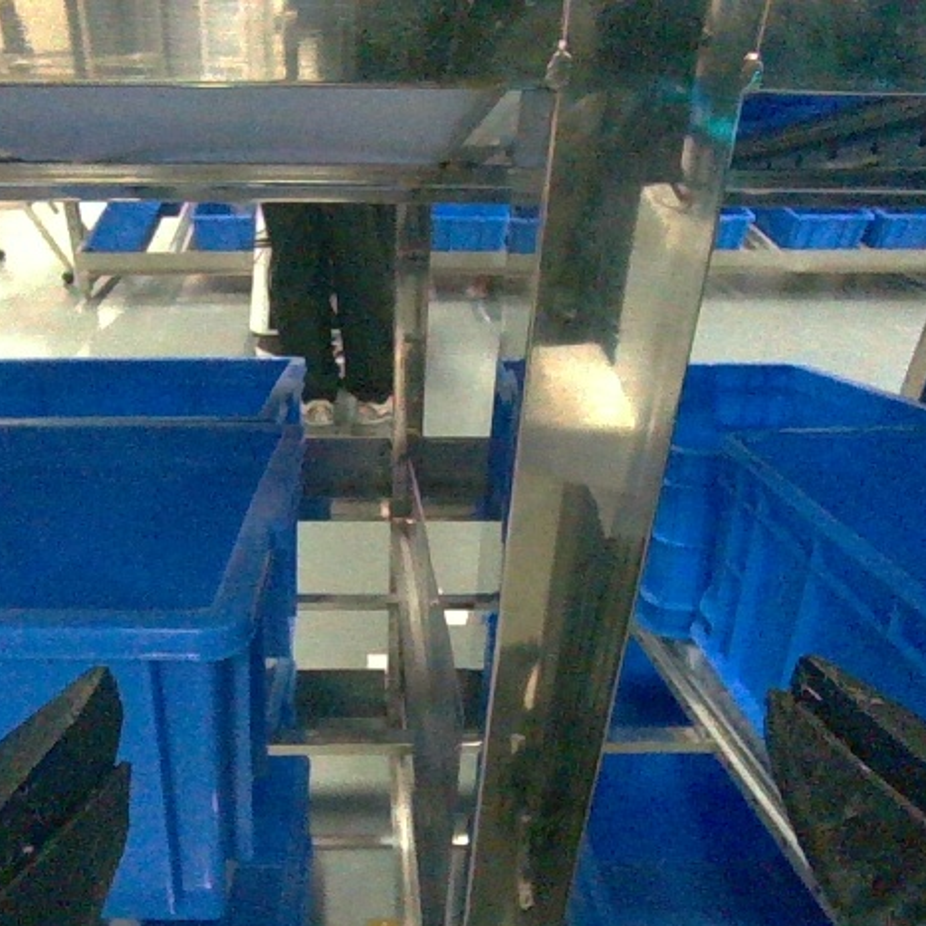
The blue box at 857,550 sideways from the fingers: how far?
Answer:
Approximately 9.1in to the right.
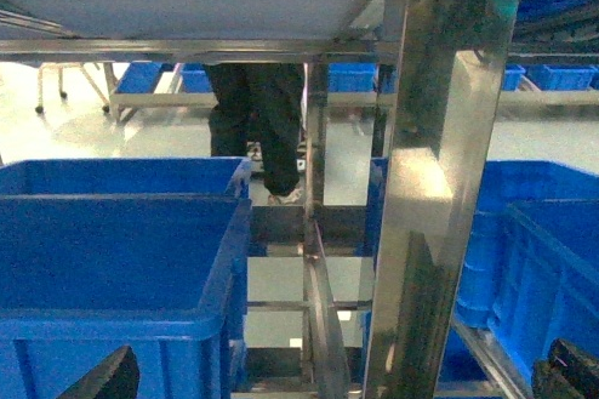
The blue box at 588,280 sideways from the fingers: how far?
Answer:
Approximately 9.4in to the right.
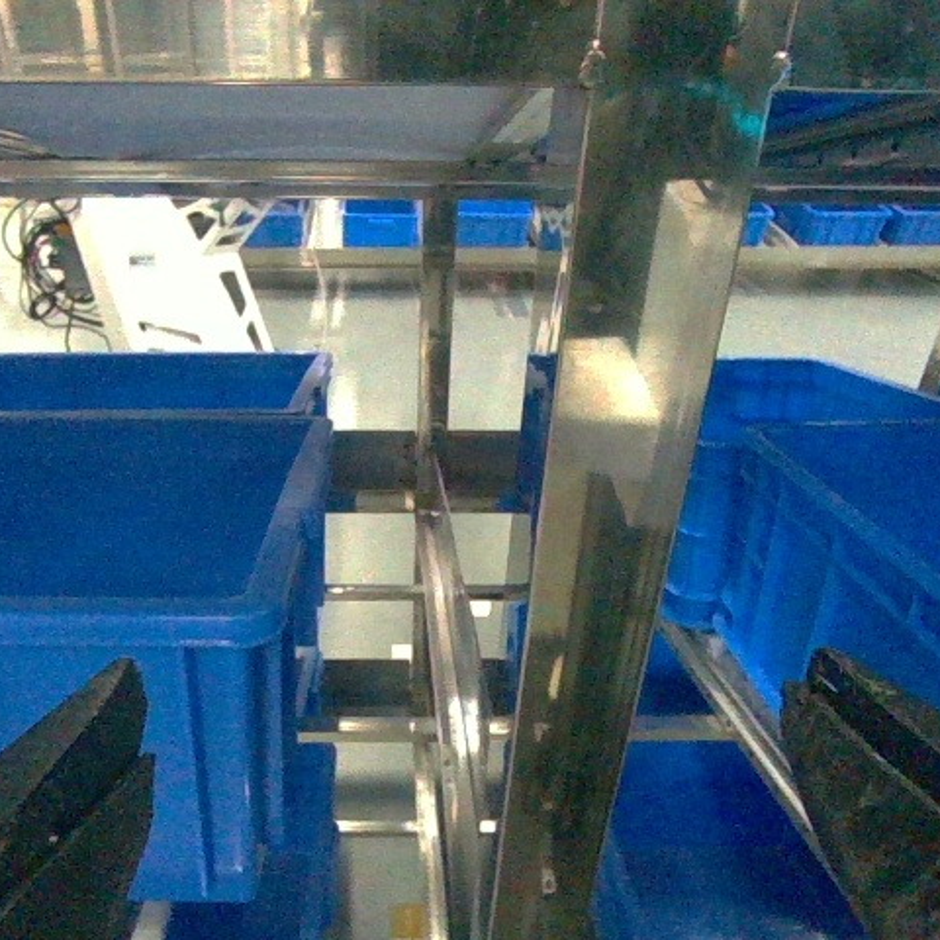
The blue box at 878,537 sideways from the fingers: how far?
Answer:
Approximately 9.3in to the right.
